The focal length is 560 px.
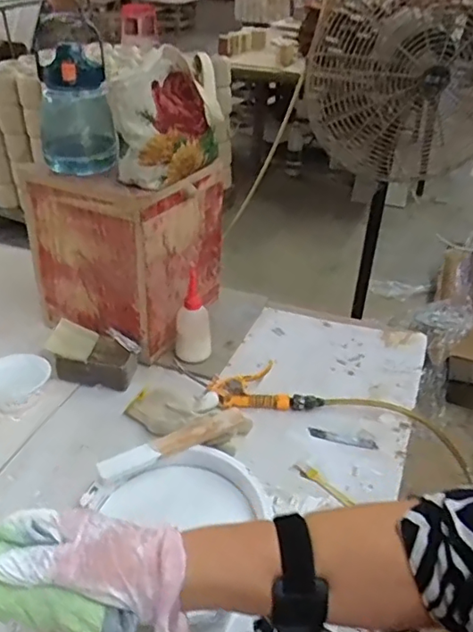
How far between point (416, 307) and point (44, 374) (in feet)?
5.427

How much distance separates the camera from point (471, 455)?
1.658 meters

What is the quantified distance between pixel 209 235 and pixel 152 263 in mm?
185

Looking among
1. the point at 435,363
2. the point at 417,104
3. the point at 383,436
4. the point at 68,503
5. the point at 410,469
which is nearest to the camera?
the point at 68,503

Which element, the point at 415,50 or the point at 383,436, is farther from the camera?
the point at 415,50

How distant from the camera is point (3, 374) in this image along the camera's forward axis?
2.914ft

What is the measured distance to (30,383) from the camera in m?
0.884

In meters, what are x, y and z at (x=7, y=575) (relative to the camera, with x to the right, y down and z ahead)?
(-0.136, 0.155, 0.329)

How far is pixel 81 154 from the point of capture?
93.2cm

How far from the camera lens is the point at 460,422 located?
1789 mm

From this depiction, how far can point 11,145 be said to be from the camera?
8.765 ft

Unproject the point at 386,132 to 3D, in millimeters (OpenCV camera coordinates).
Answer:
(385, -469, 1461)

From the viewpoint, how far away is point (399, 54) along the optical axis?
120.2 cm

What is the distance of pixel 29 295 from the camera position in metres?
1.075

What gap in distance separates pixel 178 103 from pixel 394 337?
574 millimetres

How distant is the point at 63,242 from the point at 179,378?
0.994 feet

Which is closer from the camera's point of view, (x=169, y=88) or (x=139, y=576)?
(x=139, y=576)

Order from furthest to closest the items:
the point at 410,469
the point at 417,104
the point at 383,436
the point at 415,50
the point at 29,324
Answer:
the point at 410,469 > the point at 417,104 > the point at 415,50 > the point at 29,324 > the point at 383,436

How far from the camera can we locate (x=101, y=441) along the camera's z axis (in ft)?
2.764

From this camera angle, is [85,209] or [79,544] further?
[85,209]

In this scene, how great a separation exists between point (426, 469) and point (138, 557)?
4.932 ft

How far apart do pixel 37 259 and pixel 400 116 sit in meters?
0.917

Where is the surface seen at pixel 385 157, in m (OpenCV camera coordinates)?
(0.410, -0.437, 1.575)
